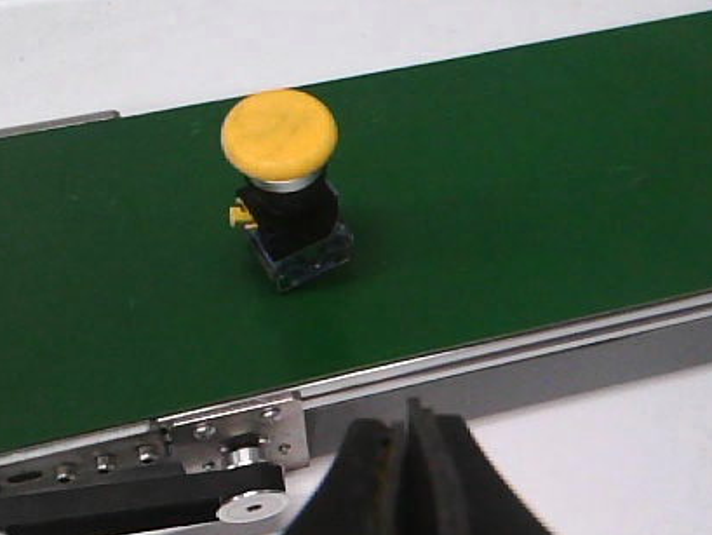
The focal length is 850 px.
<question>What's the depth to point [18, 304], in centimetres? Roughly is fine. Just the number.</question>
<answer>34</answer>
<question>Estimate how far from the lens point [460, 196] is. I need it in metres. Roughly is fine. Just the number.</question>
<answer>0.36</answer>
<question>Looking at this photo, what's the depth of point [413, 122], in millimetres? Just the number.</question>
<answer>382</answer>
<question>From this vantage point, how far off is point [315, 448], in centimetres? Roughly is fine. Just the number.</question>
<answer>36</answer>
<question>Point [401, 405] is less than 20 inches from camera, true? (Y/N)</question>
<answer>Y</answer>
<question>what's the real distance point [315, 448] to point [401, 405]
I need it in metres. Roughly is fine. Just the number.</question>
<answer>0.04</answer>
